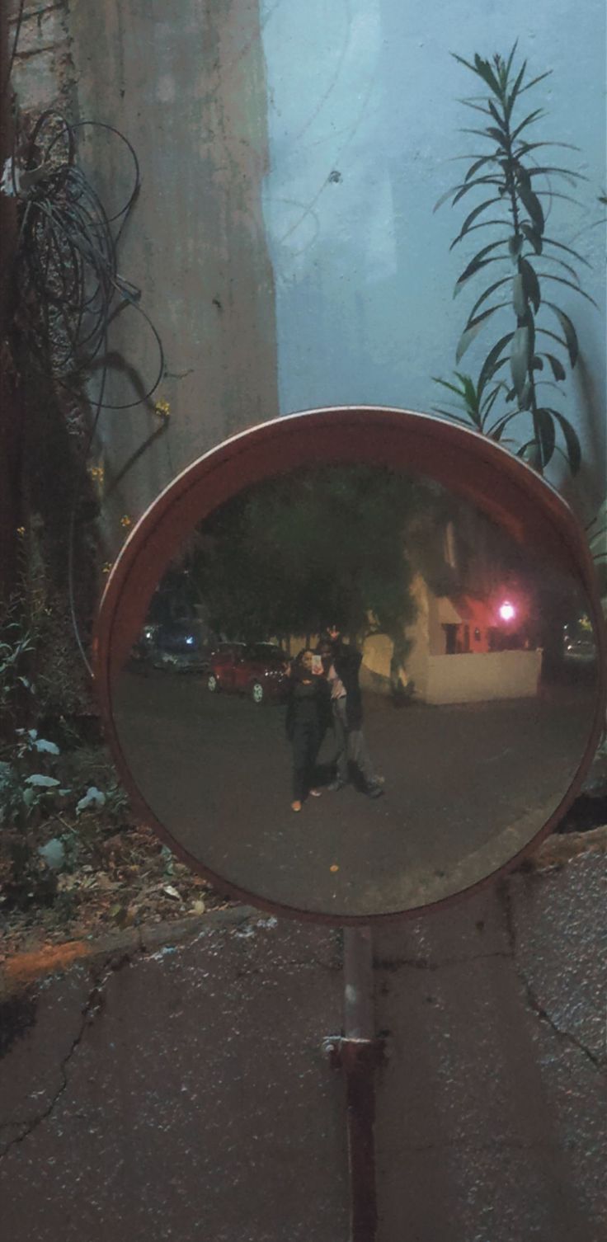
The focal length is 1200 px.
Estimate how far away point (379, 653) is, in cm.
96.2
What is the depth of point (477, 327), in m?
2.014
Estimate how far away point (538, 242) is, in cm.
197.6
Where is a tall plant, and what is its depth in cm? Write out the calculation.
Location: (516, 271)
Edges: (513, 47), (538, 468)
Span in the image = sqrt((538 - 513)**2 + (468 - 47)**2) = 422 px
Real span ~ 70.0 cm
Depth = focal length * real span / span in the image = 1200 * 70.0 / 422 = 199.1 cm
